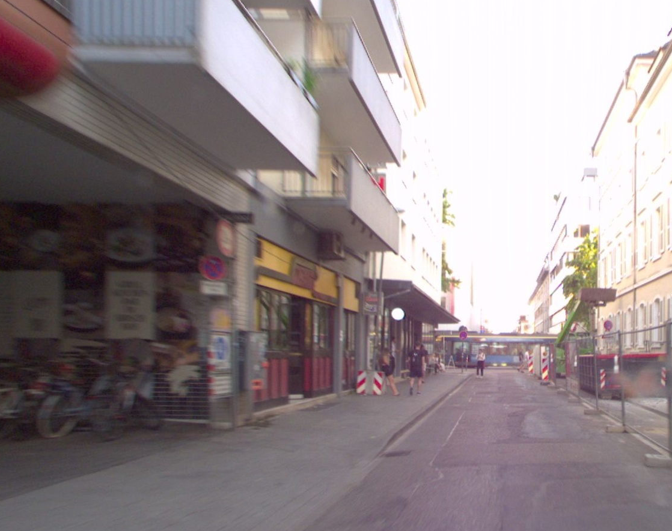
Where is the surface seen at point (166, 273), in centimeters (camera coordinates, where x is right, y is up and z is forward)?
(-283, -21, 1172)

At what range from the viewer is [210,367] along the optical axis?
33.1 feet

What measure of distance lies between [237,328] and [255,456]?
9.34 ft

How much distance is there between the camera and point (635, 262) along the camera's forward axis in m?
27.6

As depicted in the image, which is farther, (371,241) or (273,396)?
(371,241)

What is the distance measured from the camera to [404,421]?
40.8ft

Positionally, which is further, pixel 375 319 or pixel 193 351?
pixel 375 319

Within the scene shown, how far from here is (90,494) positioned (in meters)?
6.52

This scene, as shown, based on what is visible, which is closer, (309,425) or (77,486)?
(77,486)

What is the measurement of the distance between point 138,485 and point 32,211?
23.3 ft

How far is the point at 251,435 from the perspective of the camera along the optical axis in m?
10.2

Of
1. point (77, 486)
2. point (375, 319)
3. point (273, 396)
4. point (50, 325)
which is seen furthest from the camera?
point (375, 319)

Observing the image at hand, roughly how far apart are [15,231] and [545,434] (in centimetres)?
1025

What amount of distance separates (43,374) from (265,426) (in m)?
3.41

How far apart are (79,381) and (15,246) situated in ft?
11.5

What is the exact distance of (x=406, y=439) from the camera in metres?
10.7

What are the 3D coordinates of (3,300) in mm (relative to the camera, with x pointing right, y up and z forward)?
(-5677, -748, 12534)

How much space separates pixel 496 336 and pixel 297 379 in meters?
40.4

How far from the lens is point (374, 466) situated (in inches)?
327

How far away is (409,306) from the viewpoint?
28524 mm

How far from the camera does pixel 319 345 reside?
16048mm

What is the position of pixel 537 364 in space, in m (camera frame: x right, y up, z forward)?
(11.56, -5.55, 31.93)

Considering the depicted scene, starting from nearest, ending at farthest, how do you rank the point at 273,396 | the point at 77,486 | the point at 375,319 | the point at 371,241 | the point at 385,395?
1. the point at 77,486
2. the point at 273,396
3. the point at 371,241
4. the point at 385,395
5. the point at 375,319
